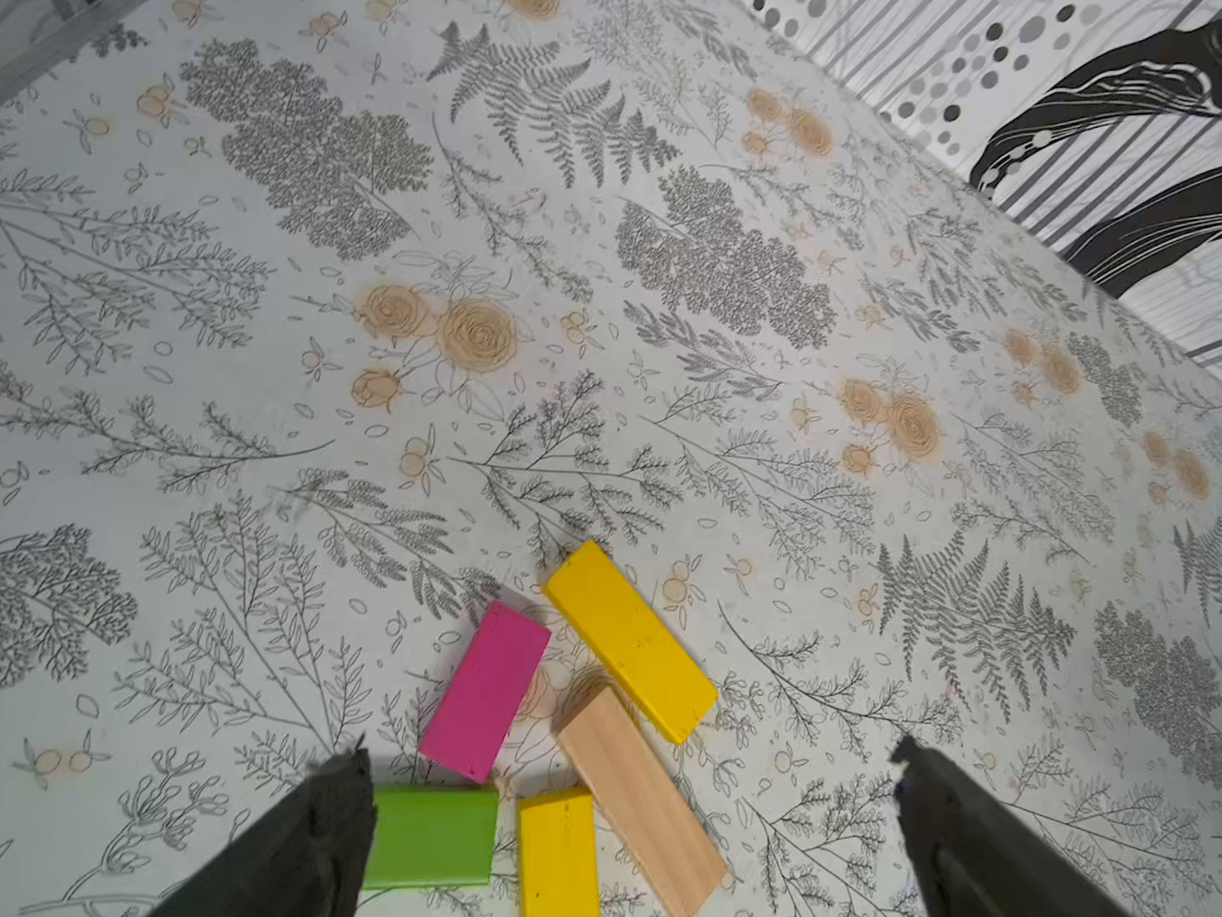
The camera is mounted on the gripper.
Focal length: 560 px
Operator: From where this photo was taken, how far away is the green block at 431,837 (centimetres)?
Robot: About 21.1 centimetres.
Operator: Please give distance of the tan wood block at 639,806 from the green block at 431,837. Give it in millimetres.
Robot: About 84 millimetres.
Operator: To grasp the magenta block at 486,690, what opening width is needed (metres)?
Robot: About 0.030 metres.
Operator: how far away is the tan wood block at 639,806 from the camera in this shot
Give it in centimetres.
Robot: About 23.9 centimetres.
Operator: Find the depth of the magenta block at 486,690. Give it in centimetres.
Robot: About 23.2 centimetres.
